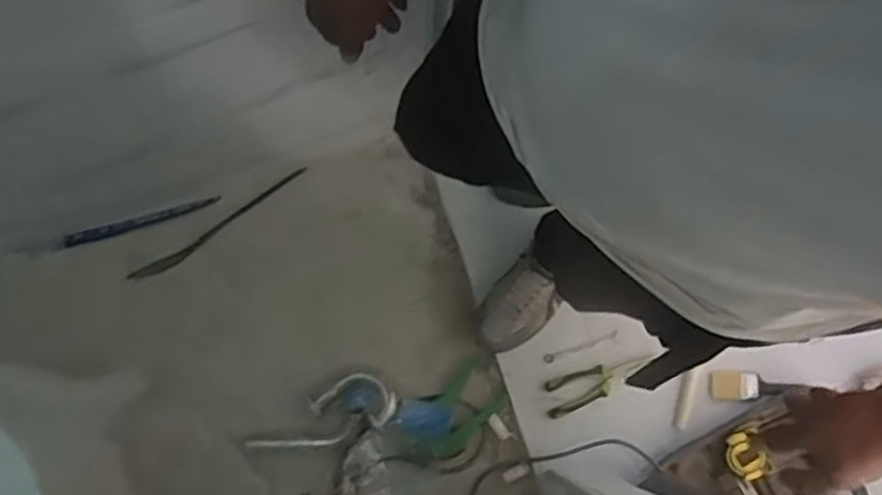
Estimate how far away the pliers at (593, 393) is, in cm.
124.1
